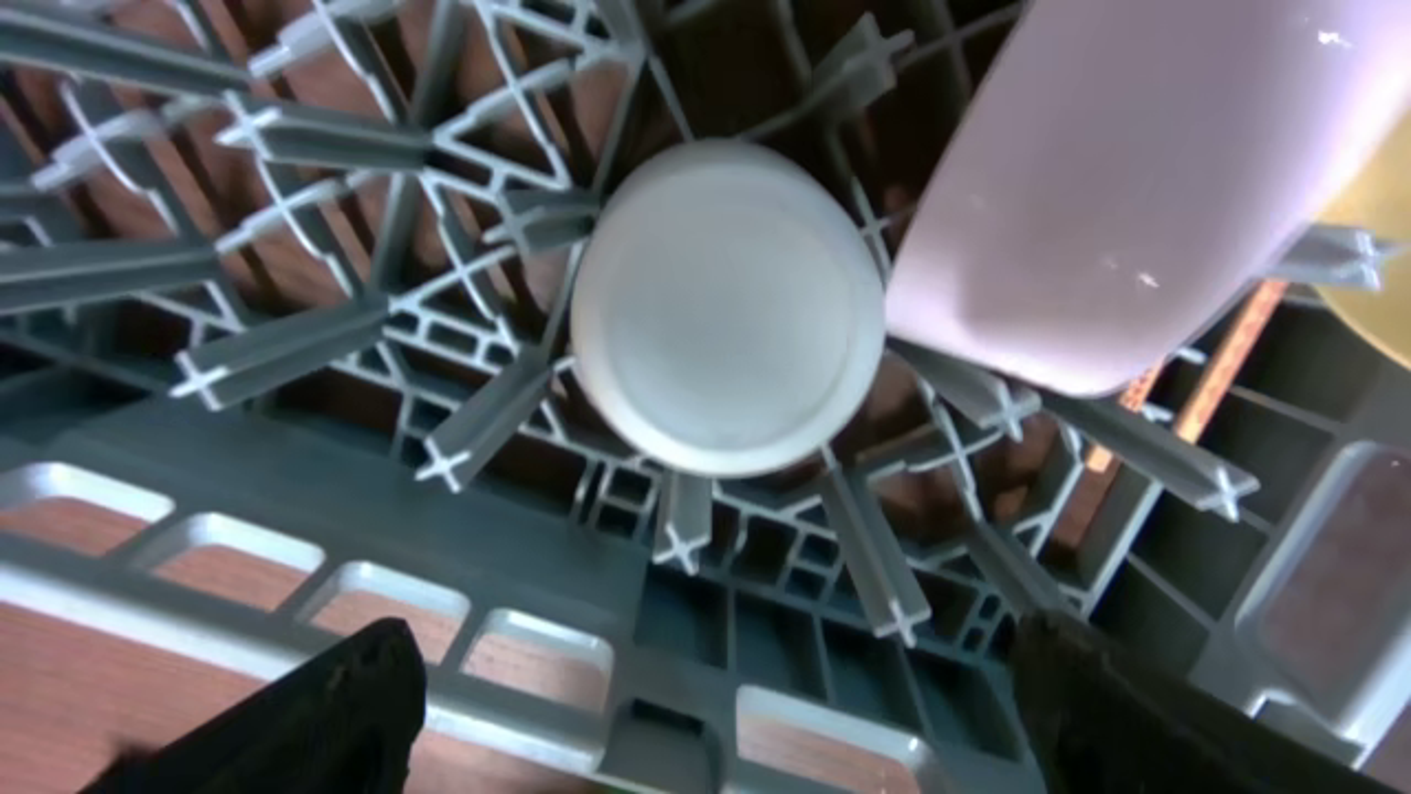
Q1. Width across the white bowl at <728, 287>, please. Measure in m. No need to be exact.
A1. Maybe 0.06 m.

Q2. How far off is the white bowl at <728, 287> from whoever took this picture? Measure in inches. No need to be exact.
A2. Depth: 5 in.

